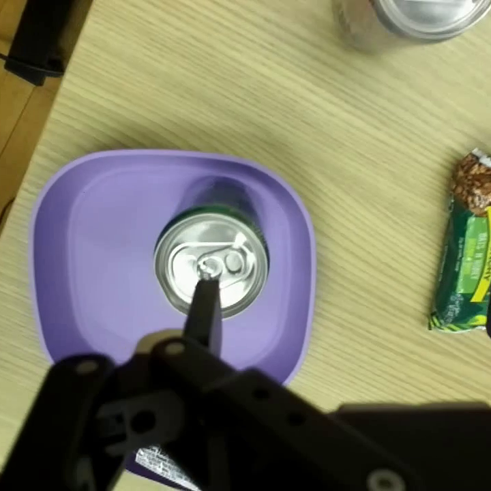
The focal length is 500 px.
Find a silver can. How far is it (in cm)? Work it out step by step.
Position in the image: (210, 247)
Endpoints: (155, 269), (261, 234)
Span in the image = √((261 − 155)² + (269 − 234)²) = 112 px
Physical span ≈ 5.3 cm
Distance = focal length × physical span / span in the image = 500 × 5.3 / 112 = 23.7 cm
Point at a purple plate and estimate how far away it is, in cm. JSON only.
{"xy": [110, 200], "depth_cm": 33.2}
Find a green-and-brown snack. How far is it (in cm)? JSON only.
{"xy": [485, 186], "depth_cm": 31.0}
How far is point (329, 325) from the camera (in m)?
0.367
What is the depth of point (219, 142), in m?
0.324
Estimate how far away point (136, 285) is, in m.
0.353
